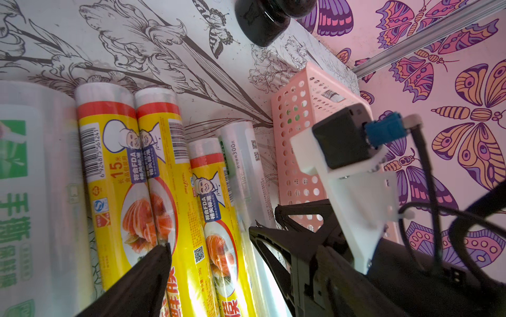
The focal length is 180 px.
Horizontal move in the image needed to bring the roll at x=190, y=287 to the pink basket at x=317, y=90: right.
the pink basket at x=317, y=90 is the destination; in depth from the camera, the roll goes farther
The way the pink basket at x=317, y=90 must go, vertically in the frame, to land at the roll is down.
